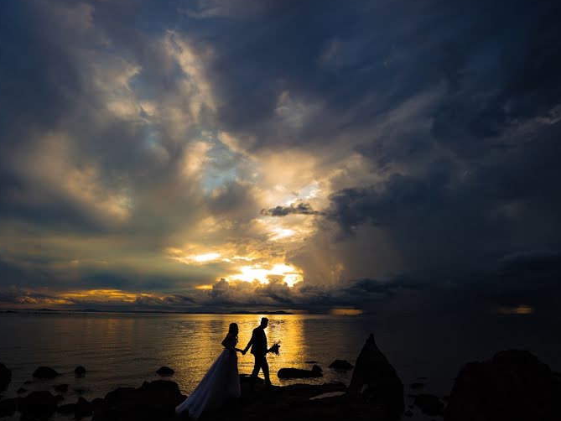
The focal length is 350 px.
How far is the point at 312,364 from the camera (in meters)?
49.2

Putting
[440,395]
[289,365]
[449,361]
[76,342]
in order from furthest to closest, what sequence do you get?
[76,342]
[449,361]
[289,365]
[440,395]

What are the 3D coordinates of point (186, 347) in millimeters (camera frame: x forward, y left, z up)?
(64602, 18099, -26418)

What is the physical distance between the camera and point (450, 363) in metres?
53.3

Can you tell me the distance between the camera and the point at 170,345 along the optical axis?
66.1m

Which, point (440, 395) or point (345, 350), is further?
point (345, 350)

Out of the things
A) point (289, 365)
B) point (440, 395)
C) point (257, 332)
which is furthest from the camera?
point (289, 365)

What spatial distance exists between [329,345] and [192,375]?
47.7 m

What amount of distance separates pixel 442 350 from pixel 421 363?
21992 millimetres

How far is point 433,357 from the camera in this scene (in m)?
59.8

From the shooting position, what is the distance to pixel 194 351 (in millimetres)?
58953

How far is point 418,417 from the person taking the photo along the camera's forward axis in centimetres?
2501

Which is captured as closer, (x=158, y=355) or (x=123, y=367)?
(x=123, y=367)

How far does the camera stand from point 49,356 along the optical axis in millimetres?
47225

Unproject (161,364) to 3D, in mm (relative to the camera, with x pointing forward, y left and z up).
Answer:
(44149, 15759, -20412)

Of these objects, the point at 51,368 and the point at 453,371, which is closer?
the point at 51,368

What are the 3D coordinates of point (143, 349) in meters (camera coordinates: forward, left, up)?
(58.95, 24.24, -24.73)

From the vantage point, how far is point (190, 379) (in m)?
35.6

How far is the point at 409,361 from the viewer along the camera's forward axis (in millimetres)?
55150

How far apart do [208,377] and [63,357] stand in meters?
44.3

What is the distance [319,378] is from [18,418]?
27564 millimetres

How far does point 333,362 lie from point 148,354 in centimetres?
2835

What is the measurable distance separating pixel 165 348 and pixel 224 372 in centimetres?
5340
